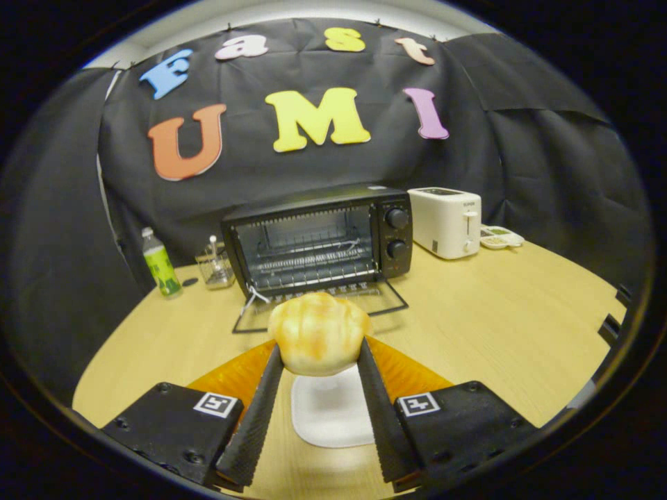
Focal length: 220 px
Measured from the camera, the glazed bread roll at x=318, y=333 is 12.5 cm away.
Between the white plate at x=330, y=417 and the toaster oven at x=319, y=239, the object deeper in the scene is the toaster oven.
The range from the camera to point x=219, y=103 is 53.7 cm.
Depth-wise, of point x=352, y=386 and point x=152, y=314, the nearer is point x=352, y=386.
